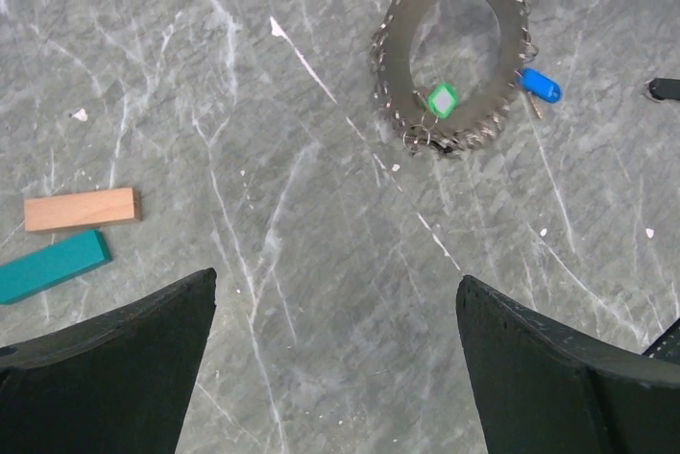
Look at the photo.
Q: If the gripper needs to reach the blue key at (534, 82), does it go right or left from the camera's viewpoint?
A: right
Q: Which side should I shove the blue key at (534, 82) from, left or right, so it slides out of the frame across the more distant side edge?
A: right
